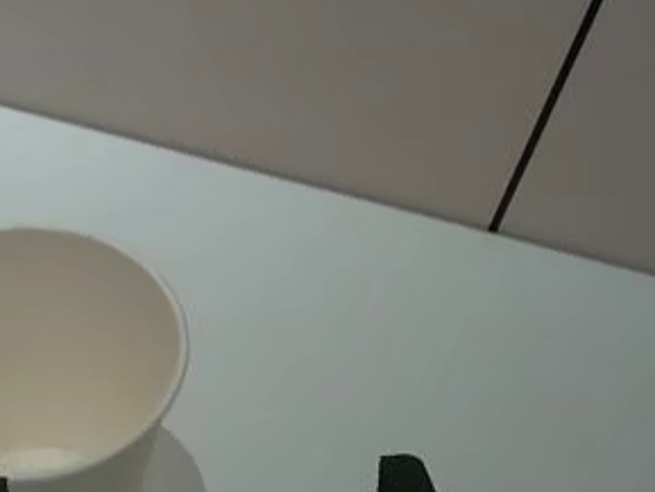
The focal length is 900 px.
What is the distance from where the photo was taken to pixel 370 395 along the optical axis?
39.6 centimetres

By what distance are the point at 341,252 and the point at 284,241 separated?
1.11 inches

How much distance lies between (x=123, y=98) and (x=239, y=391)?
183 mm

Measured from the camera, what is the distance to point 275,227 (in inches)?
17.63

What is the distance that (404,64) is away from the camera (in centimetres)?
42.6

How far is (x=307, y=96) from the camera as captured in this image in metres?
0.45

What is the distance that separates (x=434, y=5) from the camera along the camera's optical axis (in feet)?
1.32

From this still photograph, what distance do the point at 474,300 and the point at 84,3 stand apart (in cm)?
24.2

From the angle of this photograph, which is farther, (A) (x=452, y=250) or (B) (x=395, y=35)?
(A) (x=452, y=250)

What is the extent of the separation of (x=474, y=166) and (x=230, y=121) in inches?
4.93

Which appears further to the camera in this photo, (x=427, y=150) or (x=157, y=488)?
(x=427, y=150)

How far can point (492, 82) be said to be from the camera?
16.69 inches

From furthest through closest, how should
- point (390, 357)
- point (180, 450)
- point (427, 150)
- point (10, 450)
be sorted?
point (427, 150) > point (390, 357) > point (180, 450) > point (10, 450)

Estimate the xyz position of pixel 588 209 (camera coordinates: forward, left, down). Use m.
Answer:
(0.462, -0.125, -0.018)

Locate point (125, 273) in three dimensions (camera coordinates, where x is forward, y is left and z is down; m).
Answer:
(0.263, 0.060, 0.008)

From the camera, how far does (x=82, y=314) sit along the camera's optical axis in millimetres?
279

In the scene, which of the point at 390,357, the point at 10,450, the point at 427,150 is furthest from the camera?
the point at 427,150

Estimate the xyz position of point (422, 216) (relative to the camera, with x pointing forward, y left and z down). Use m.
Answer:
(0.483, -0.048, -0.016)

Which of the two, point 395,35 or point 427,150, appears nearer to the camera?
point 395,35

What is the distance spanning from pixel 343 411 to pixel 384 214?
4.74 inches

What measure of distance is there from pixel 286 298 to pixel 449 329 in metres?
0.08

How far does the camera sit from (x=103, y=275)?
0.27m

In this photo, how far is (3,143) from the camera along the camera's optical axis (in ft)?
1.50
